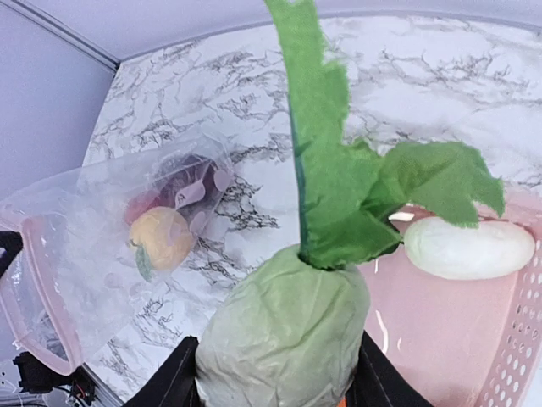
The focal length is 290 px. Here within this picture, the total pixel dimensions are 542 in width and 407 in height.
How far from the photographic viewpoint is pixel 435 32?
0.966ft

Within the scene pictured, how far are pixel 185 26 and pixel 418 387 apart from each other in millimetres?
693

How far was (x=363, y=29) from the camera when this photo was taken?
34.5 cm

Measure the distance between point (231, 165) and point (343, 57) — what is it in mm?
212

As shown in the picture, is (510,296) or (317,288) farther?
(510,296)

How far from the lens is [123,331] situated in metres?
0.431

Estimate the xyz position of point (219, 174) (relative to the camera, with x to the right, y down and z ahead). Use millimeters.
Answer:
(-58, -35, 379)

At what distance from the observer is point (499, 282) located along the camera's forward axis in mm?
213

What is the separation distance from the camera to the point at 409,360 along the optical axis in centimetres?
23.8

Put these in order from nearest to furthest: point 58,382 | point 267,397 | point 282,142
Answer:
point 267,397 < point 282,142 < point 58,382

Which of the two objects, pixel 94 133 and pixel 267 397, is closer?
pixel 267 397

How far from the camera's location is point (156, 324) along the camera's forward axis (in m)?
0.398

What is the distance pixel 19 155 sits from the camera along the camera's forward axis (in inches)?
20.49

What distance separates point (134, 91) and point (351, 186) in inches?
24.84

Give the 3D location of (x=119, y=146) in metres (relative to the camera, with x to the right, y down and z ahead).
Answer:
(-0.295, -0.113, 0.544)

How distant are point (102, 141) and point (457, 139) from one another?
2.182ft

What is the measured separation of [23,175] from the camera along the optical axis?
1.763 feet
